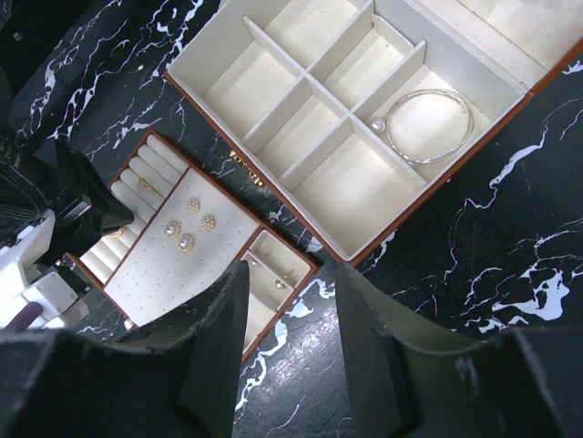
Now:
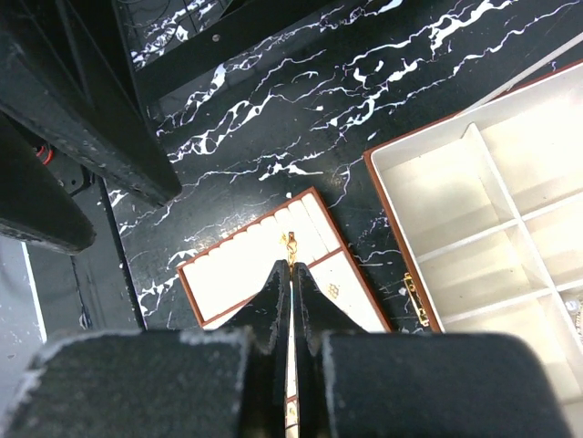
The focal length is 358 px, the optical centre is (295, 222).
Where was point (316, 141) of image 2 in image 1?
[147, 95]
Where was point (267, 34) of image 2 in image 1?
[71, 21]
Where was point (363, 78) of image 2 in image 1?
[166, 28]
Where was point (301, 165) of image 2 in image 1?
[142, 120]
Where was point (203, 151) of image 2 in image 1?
hidden
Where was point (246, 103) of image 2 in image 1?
[80, 90]
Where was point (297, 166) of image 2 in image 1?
[140, 122]
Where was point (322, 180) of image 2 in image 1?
[163, 124]
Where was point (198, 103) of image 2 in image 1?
[40, 109]
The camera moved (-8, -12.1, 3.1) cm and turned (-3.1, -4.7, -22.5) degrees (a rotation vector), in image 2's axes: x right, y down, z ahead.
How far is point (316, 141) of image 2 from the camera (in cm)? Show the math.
Match in image 1: (147, 95)
Lens distortion: small
Without the rotation = (147, 95) rotated by (3.1, 4.7, 22.5) degrees = (239, 35)
Parallax in y = 35 - 141 = -106 px
Pixels from centre = 35 - 222 = -187 px
Depth = (focal length * move down - pixels from centre * move ahead) / parallax = (358 * (-12.1) - (-187) * 3.1) / (-106) = (-4331.8 - (-579.7)) / (-106) = -3752.1 / (-106) = 35.4 cm
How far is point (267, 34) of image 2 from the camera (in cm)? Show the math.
Match in image 1: (71, 21)
Lens distortion: small
Without the rotation = (71, 21) rotated by (3.1, 4.7, 22.5) degrees = (197, -63)
Parallax in y = -63 - 34 = -97 px
Pixels from centre = -63 - 222 = -285 px
Depth = (focal length * move down - pixels from centre * move ahead) / parallax = (358 * (-12.1) - (-285) * 3.1) / (-97) = (-4331.8 - (-883.5)) / (-97) = -3448.3 / (-97) = 35.5 cm
